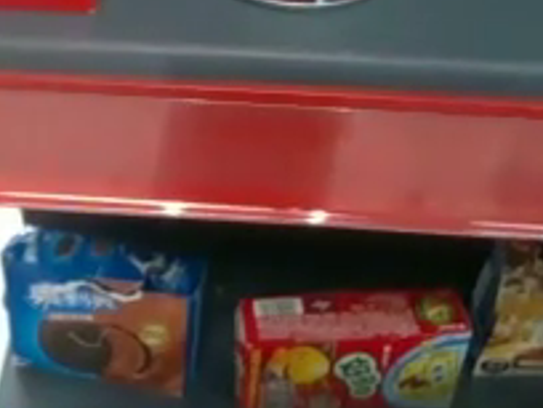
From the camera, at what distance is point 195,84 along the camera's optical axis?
0.792 feet

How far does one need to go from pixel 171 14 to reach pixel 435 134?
8.2 cm

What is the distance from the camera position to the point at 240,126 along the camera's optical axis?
242 mm

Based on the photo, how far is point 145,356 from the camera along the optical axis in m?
0.59

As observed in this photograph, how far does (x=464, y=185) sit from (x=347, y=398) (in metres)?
0.37

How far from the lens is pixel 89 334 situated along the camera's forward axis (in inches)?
22.92

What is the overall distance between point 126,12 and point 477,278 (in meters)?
0.42

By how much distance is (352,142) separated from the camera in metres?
0.24

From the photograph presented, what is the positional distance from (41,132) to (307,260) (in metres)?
0.42

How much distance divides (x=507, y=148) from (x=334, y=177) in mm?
46

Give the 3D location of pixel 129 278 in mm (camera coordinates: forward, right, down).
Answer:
(565, -94, 49)

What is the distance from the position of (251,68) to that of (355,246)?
42.5cm

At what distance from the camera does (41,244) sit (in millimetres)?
583

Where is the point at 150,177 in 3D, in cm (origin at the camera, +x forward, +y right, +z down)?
(24.8, -3.5, -0.8)

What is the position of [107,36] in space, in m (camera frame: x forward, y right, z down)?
(0.246, -0.047, -0.047)

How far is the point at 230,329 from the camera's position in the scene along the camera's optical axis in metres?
0.63

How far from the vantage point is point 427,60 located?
24.8cm

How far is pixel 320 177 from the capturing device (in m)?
0.25
